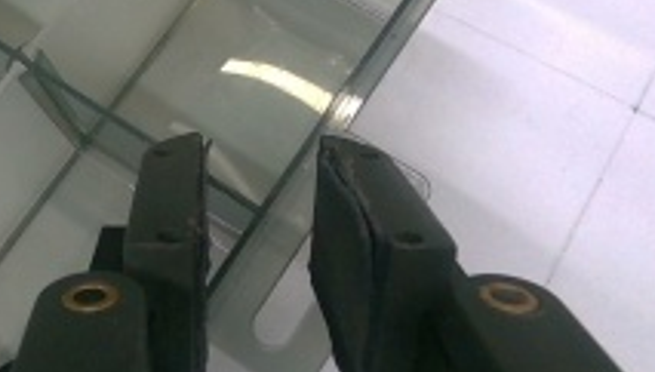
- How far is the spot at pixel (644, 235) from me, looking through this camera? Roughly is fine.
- The scene depth at the spot at pixel (644, 235) is 6 inches.
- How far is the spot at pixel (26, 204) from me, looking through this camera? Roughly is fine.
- The scene depth at the spot at pixel (26, 204) is 5 inches.
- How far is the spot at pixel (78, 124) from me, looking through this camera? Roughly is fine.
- The scene depth at the spot at pixel (78, 124) is 5 inches.
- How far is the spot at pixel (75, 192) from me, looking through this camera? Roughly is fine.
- The scene depth at the spot at pixel (75, 192) is 6 inches.
